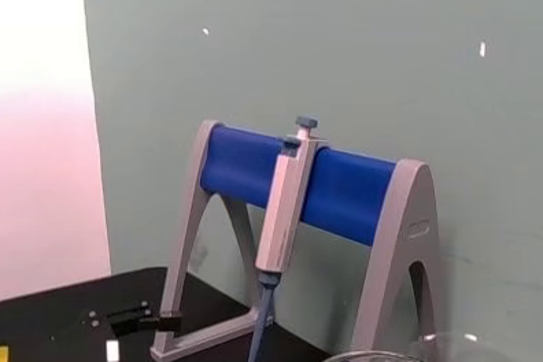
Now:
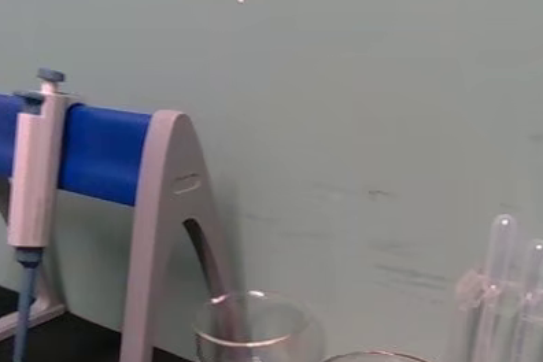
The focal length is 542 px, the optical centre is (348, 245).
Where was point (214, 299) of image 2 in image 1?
[426, 337]
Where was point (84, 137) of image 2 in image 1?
[328, 178]
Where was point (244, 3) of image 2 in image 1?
[484, 57]
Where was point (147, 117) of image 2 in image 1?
[391, 164]
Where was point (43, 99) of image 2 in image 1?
[299, 143]
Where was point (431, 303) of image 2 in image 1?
out of view
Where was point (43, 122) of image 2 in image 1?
[297, 164]
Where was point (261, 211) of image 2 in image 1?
[479, 257]
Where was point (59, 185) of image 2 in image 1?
[301, 219]
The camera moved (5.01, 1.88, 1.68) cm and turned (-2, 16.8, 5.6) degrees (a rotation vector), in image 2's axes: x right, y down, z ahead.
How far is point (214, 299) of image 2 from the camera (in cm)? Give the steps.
Same point in image 1: (426, 337)
Lens distortion: small
Corrected for the turn = (426, 337) rotated by (2, -16.8, -5.6) degrees = (274, 317)
Parallax in x = 274 - 214 = 60 px
Pixels from centre = 274 - 348 = -74 px
Depth = (focal length * move right - pixels from centre * move ahead) / parallax = (542 * 5.01 - (-74) * 1.68) / 60 = (2715.42 - (-124.32)) / 60 = 2839.74 / 60 = 47.3 cm
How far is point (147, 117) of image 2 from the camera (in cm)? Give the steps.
Same point in image 1: (391, 164)
Lens distortion: small
Corrected for the turn = (391, 164) rotated by (2, -16.8, -5.6) degrees = (221, 146)
Parallax in x = 221 - 147 = 74 px
Pixels from centre = 221 - 348 = -127 px
Depth = (focal length * move right - pixels from centre * move ahead) / parallax = (542 * 5.01 - (-127) * 1.68) / 74 = (2715.42 - (-213.36)) / 74 = 2928.78 / 74 = 39.6 cm
